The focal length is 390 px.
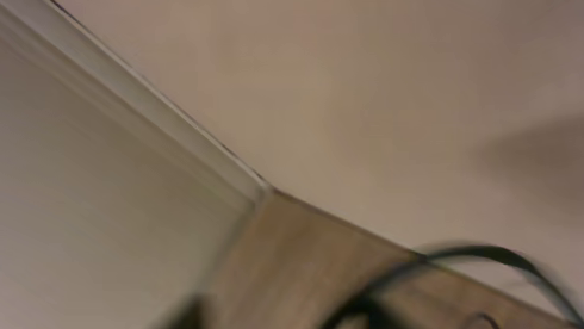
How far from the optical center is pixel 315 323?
0.478 meters

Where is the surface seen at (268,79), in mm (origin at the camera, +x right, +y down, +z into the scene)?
(-16, -60, 272)

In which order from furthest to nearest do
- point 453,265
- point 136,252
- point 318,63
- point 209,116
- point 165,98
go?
1. point 136,252
2. point 165,98
3. point 209,116
4. point 453,265
5. point 318,63

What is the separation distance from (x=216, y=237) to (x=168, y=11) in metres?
0.426

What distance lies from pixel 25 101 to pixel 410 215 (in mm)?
411

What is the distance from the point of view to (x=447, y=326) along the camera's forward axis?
39.8cm

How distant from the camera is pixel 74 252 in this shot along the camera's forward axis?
0.478 m

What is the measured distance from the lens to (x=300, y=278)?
0.523 m

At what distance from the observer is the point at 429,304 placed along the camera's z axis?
419 millimetres

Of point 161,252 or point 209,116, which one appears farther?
point 161,252

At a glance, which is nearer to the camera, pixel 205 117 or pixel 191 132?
pixel 205 117

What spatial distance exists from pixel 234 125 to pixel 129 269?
10.69 inches

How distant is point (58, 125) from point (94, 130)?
38 millimetres

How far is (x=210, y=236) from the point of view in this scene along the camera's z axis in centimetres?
61.3

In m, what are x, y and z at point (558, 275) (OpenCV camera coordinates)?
(0.200, 0.084, 0.288)

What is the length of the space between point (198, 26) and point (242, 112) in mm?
124

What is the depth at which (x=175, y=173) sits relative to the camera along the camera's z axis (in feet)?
1.788

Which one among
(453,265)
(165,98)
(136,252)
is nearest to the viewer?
(453,265)

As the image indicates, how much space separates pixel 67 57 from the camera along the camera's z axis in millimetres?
420

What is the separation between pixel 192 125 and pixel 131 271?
22.1cm

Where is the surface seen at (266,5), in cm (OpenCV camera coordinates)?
(-1.3, -7.9, 19.3)

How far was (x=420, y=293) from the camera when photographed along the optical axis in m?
0.430

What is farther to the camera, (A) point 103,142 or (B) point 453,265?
(A) point 103,142
